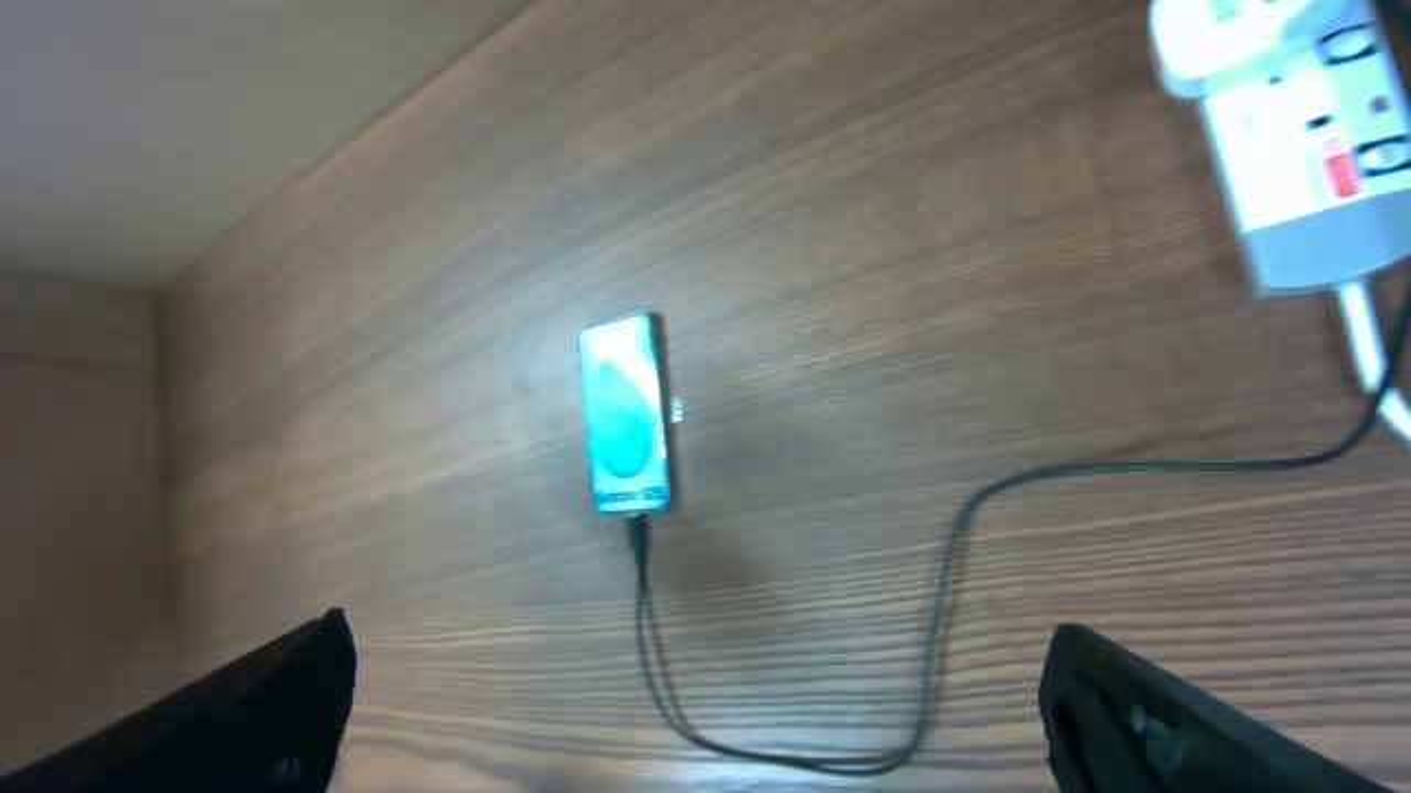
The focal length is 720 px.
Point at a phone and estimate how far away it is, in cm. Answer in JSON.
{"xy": [620, 344], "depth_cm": 54.3}
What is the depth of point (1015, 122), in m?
0.408
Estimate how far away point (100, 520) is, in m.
0.881
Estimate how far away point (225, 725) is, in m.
0.070
